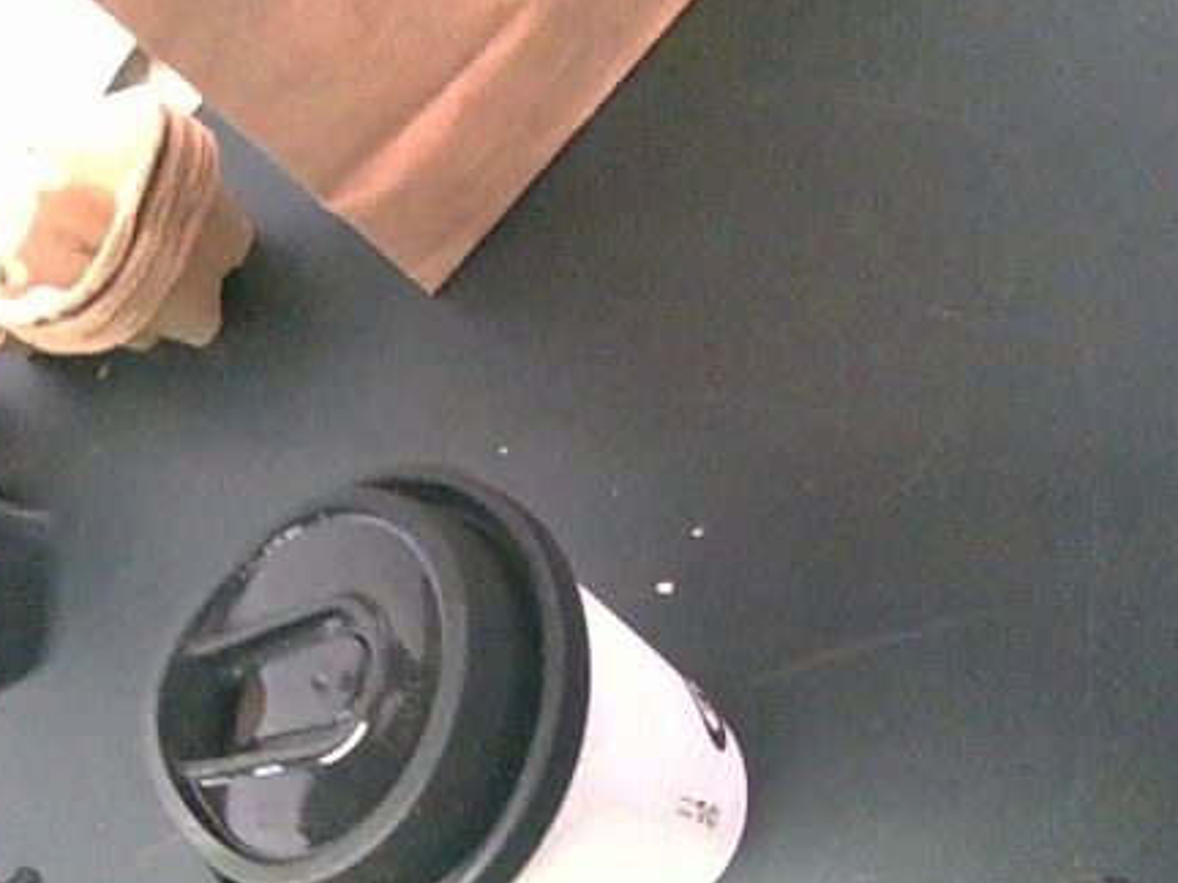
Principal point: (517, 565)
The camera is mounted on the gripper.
Q: What is the 3D position of the round black lid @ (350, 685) relative to the camera, given as x, y, z in centimetres with axes x right, y down, z forward?
A: [-2.8, 2.0, 18.0]
